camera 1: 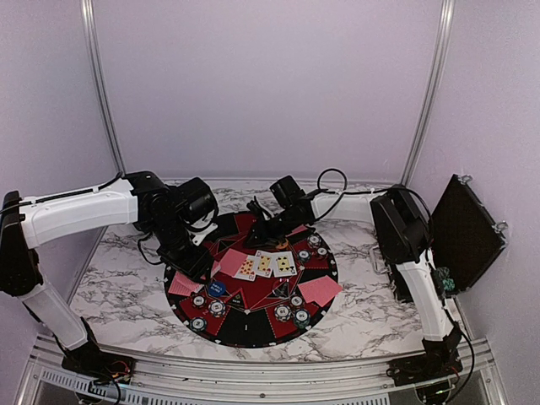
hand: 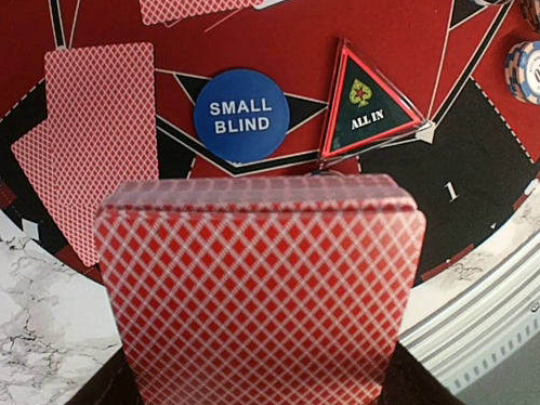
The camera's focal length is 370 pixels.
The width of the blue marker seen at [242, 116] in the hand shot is 4.9 cm.
